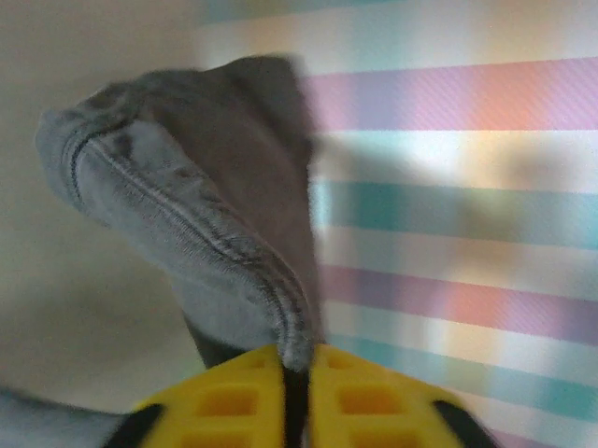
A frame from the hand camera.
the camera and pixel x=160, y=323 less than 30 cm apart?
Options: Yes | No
No
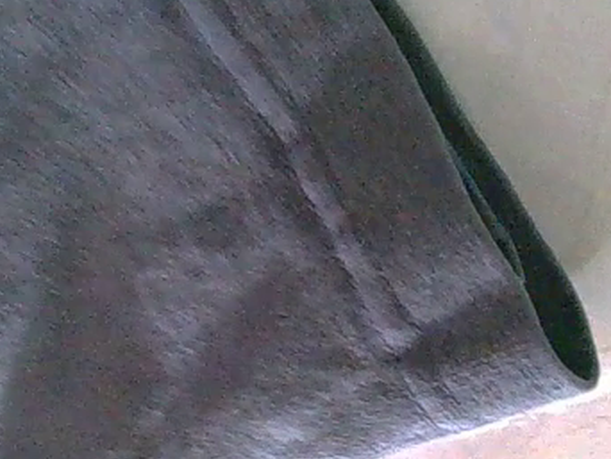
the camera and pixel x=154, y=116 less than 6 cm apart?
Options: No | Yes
No
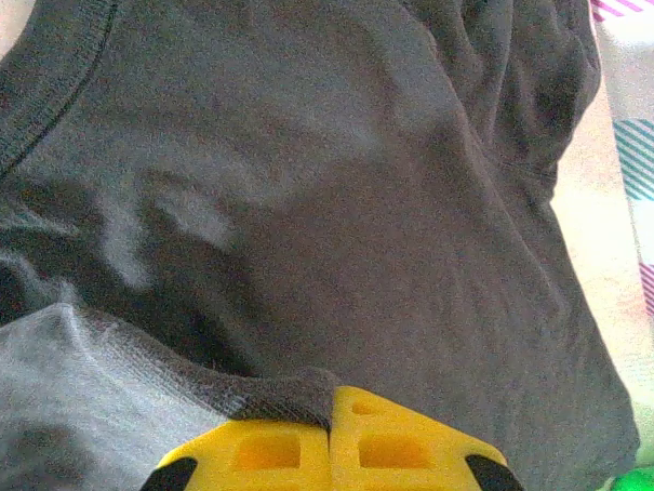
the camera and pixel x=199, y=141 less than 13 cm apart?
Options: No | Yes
No
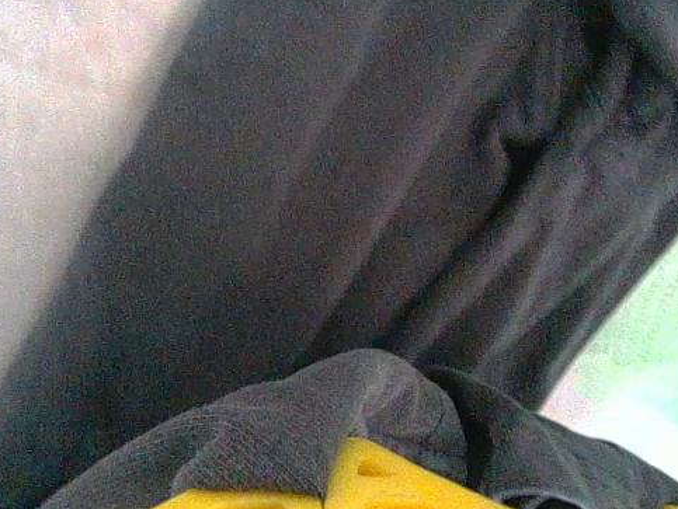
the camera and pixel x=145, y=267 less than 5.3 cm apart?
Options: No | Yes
No
